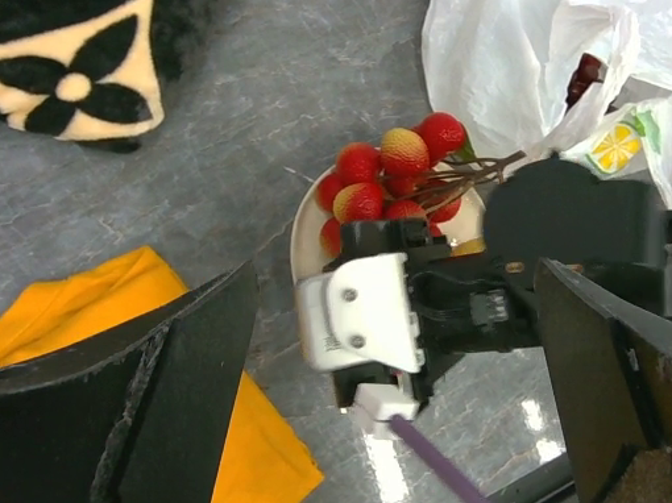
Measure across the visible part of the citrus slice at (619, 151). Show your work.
Physical size ≈ 3.5 cm
Edge pixels: (604, 137), (629, 160)
Size in the image = √((629 − 604)² + (160 − 137)²) = 34 px
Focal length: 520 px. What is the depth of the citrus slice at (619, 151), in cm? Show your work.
Depth = focal length × physical size ÷ size in the image = 520 × 3.5 ÷ 34 = 53.5 cm
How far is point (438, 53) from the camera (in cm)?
50.7
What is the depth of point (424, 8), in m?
0.578
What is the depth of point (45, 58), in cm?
35.0
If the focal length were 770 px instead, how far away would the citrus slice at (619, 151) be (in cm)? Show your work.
Depth = focal length × physical size ÷ size in the image = 770 × 3.5 ÷ 34 = 79.3 cm
